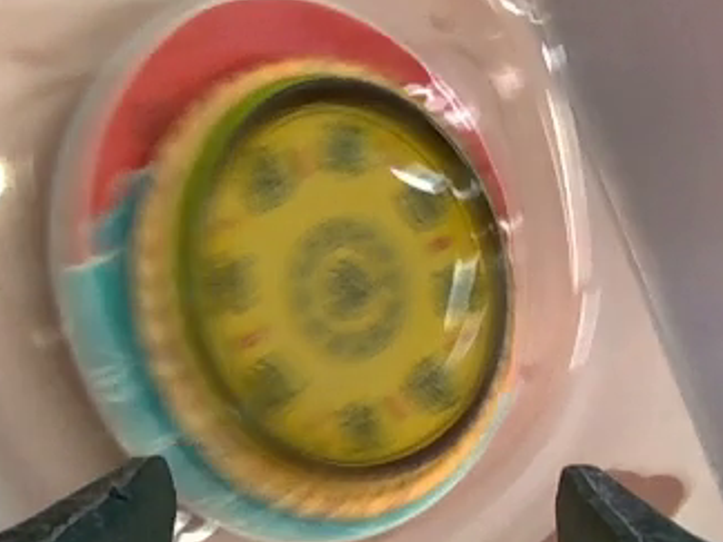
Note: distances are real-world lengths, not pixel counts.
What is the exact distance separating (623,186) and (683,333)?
0.307 ft

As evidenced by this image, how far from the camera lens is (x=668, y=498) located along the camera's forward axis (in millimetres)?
515

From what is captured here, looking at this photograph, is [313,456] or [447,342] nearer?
[313,456]

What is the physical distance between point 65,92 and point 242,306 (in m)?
0.104

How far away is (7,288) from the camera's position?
30.4 centimetres

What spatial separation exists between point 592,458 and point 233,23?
301 mm

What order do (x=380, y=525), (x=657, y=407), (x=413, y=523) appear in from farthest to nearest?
1. (x=657, y=407)
2. (x=413, y=523)
3. (x=380, y=525)

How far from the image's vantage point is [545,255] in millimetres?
473

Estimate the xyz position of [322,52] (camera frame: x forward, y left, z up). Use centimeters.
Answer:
(34.8, 1.5, 8.2)

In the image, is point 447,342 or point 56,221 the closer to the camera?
point 56,221

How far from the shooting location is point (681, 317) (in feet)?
1.650

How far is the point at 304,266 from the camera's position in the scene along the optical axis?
1.032ft

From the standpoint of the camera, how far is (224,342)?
11.51 inches

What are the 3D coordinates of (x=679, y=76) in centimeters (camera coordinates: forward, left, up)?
(45.8, -16.3, 9.9)

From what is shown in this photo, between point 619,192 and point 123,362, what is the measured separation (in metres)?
0.328

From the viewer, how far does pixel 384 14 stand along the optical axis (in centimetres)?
42.5

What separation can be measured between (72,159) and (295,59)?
3.72 inches

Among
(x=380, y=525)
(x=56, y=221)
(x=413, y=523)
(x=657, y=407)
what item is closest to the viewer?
(x=56, y=221)

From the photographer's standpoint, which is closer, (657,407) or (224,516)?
(224,516)

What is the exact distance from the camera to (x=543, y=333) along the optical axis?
46.5 cm

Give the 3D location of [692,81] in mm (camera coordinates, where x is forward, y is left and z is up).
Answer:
(453, -169, 95)

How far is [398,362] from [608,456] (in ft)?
0.698

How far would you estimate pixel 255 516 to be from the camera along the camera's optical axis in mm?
304
